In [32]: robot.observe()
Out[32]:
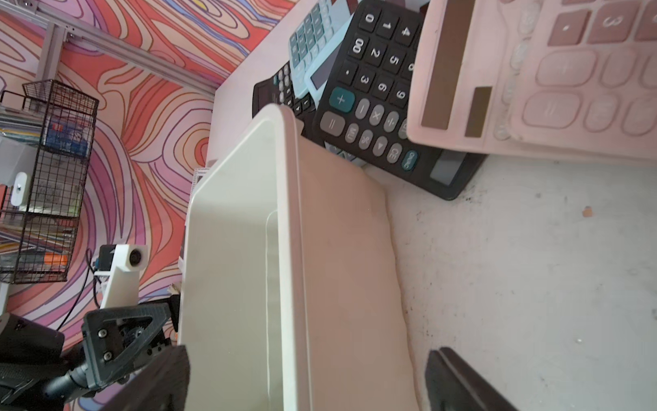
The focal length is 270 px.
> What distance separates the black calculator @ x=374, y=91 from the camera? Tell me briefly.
It's roughly 24.6 centimeters from the lens.
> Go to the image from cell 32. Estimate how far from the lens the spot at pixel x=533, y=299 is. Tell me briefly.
Maybe 19.1 centimeters.
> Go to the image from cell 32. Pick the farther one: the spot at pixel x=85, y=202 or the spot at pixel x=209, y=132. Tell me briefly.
Probably the spot at pixel x=209, y=132.
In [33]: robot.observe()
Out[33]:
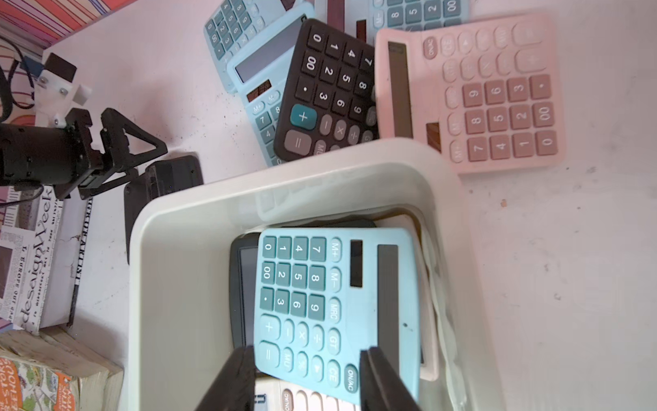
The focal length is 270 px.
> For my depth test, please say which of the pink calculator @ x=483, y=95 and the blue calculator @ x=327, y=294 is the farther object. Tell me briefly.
I think the pink calculator.
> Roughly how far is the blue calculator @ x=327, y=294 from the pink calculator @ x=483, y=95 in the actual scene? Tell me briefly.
Roughly 20.1 centimeters in a straight line.
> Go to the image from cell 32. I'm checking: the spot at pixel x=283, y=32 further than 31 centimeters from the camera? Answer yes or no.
Yes.
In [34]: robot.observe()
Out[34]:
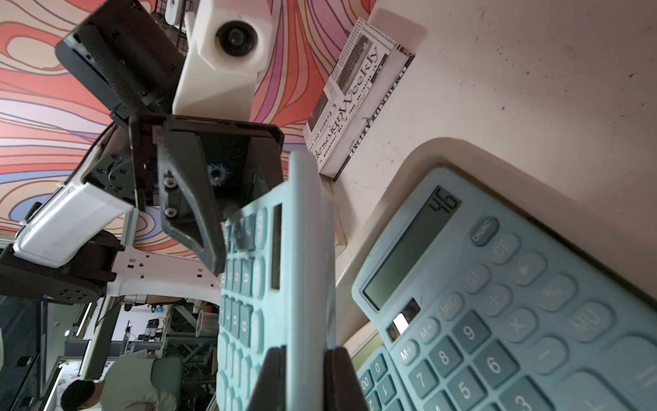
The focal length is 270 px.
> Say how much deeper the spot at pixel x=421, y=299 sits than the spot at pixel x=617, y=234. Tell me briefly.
The spot at pixel x=421, y=299 is 8.0 centimeters farther back.
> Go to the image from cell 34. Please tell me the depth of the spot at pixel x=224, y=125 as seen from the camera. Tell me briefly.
Estimated at 19.2 centimeters.
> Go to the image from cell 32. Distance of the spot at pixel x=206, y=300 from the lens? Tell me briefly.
The spot at pixel x=206, y=300 sits about 28.9 centimeters away.
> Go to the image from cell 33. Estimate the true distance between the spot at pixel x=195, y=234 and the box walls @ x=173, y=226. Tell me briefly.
My estimate is 2.5 centimeters.
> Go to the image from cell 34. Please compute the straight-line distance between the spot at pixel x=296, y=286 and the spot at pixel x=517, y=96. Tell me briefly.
About 32.3 centimeters, straight-line.
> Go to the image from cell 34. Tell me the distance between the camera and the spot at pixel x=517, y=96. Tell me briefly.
It's 29.7 centimeters away.
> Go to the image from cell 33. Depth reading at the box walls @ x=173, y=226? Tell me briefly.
20.1 centimeters or so.
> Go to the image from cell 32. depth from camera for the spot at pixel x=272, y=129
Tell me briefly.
Around 21.1 centimeters.
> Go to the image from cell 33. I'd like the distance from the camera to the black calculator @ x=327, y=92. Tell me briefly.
The black calculator @ x=327, y=92 sits about 24.0 centimeters away.
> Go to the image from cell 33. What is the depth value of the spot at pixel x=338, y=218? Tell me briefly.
Approximately 23.4 centimeters.
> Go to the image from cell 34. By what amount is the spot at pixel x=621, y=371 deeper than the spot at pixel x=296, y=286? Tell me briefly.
2.5 centimeters behind.
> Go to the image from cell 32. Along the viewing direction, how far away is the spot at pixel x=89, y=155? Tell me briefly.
Somewhere near 54.9 centimeters.
